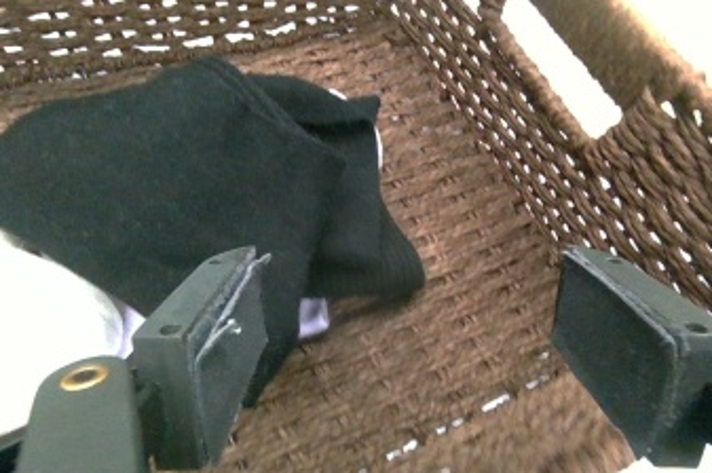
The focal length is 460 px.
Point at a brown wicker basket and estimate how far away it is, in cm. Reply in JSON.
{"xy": [432, 406], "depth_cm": 20.8}
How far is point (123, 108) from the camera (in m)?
0.160
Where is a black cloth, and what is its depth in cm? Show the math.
Location: (199, 163)
Endpoints: (132, 304), (292, 78)
Size in pixels = √((292 - 132)² + (304 - 78)²) = 277 px
Actual size ≈ 10.1 cm
Distance from the camera = focal length · actual size / size in pixels = 460 · 10.1 / 277 = 16.8 cm
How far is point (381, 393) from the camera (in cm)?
20.8
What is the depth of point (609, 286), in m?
0.081
